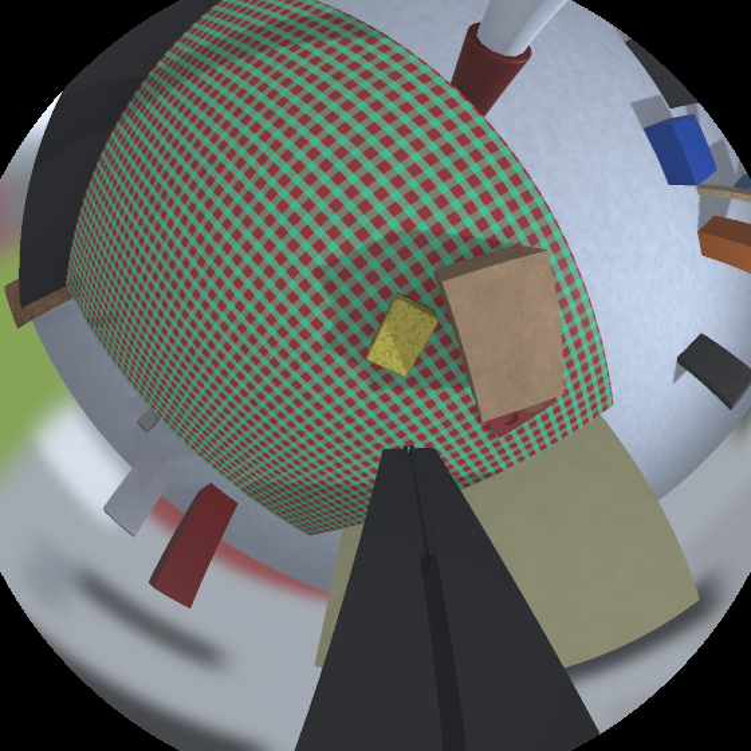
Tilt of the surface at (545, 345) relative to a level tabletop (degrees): 0
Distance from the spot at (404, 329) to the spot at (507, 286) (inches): 5
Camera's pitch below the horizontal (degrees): 59
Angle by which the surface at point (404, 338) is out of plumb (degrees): 90
